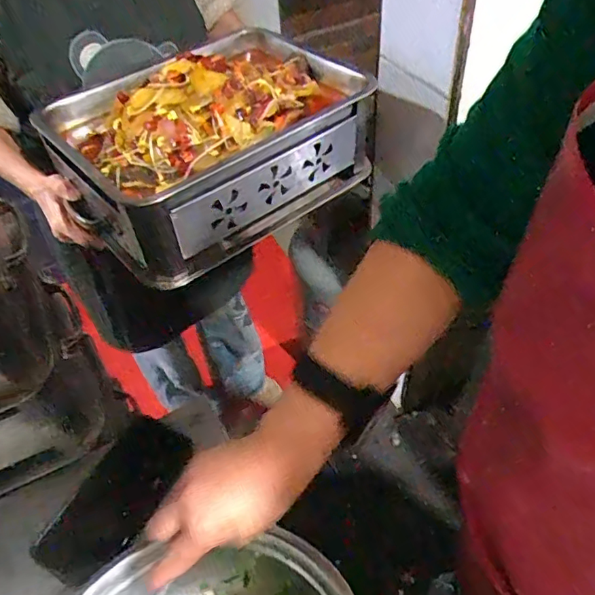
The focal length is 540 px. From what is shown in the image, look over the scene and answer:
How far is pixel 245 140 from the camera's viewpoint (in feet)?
2.172

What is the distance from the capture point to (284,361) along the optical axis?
1.885 m

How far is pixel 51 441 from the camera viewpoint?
1.806ft

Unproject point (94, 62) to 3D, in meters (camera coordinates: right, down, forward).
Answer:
(-0.299, -0.346, 0.790)

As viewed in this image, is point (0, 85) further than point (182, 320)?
No

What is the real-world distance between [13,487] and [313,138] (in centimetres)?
52.3

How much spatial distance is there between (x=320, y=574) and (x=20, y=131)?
0.780m

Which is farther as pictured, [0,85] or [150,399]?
[150,399]

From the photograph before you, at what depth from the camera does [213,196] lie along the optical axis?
61.9 cm

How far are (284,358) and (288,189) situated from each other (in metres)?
1.229

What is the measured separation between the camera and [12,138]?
32.25 inches

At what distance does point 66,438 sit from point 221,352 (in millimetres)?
923

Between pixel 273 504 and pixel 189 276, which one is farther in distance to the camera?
pixel 189 276

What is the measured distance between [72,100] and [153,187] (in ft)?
0.655

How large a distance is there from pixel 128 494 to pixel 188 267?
0.882 ft

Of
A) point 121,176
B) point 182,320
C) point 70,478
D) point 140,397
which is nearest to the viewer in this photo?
point 70,478

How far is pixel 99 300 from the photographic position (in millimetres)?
979

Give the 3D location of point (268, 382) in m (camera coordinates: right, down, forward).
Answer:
(-0.089, 0.261, 1.655)

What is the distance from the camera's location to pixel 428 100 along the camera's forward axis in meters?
0.811

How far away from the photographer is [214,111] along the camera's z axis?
653 mm

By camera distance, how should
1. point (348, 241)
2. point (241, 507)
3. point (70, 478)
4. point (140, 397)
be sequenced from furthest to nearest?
point (140, 397), point (348, 241), point (70, 478), point (241, 507)

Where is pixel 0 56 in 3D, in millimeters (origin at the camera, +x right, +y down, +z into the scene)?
(-401, -326, 722)

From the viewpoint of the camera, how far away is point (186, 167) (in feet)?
2.103
